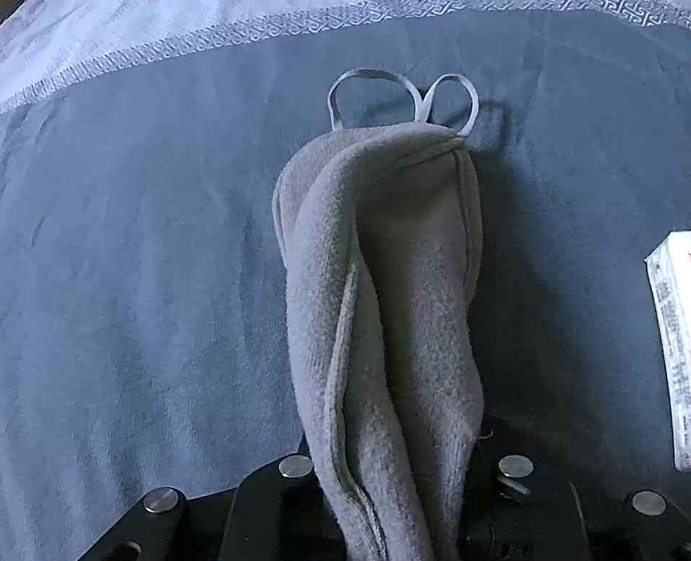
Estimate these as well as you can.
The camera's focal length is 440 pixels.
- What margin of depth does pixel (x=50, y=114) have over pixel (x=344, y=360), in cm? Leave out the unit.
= 15.4
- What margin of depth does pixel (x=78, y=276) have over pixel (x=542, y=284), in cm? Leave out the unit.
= 3.3
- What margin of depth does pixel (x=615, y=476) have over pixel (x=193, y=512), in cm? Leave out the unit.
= 2.6
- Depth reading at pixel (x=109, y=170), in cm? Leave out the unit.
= 19.2
